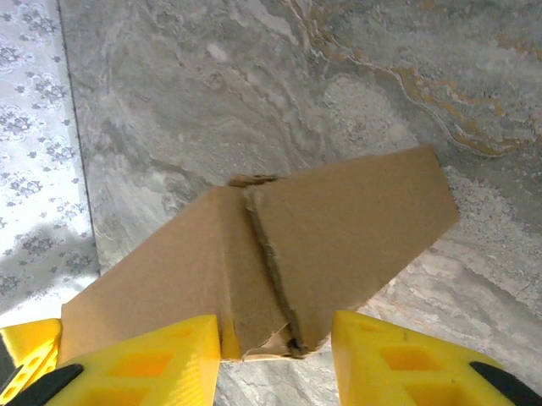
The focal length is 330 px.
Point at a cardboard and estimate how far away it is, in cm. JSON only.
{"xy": [272, 253], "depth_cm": 9.7}
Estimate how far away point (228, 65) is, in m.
0.316
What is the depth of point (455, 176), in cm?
20.0
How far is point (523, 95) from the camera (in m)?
0.170
